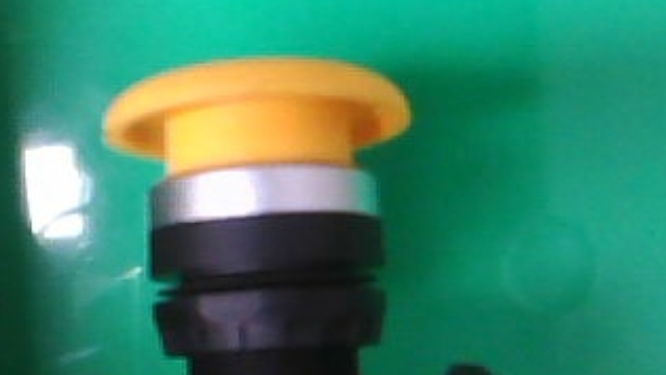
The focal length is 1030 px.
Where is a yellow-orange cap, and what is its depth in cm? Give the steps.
Pixel: (220, 113)
Edge pixels: (105, 123), (407, 104)
Span in the image = √((407 - 105)² + (123 - 104)²) = 303 px
True span ≈ 3.6 cm
Depth = focal length · true span / span in the image = 1030 · 3.6 / 303 = 12.2 cm
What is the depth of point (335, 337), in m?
0.110
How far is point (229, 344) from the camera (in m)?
0.109
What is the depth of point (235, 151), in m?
0.113
